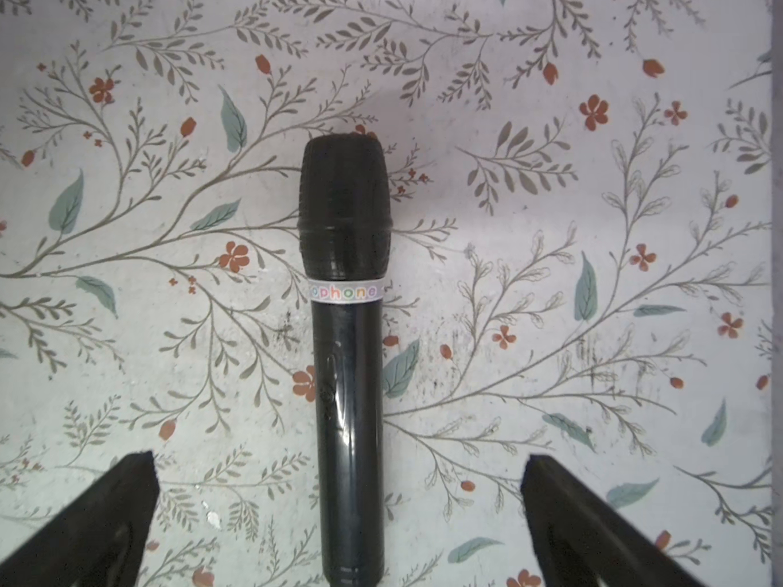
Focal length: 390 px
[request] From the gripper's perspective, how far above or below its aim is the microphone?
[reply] Up 26 millimeters.
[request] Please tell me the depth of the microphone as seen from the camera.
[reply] Approx. 168 millimeters.
